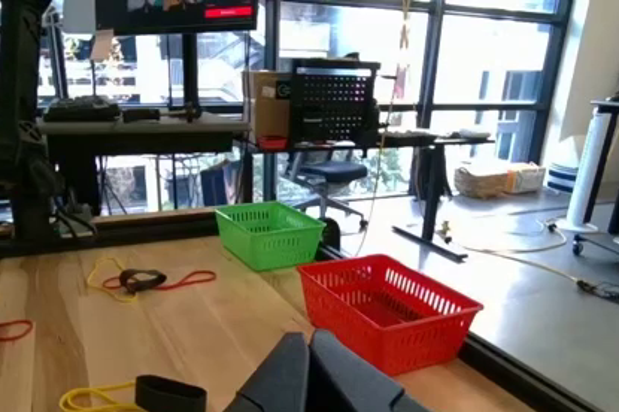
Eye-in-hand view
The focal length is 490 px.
The remaining forward travel before the fingers are even with the red basket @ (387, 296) is 38.8 centimetres.
To be in line with the red basket, the fingertips should slide 12.0 centimetres right.
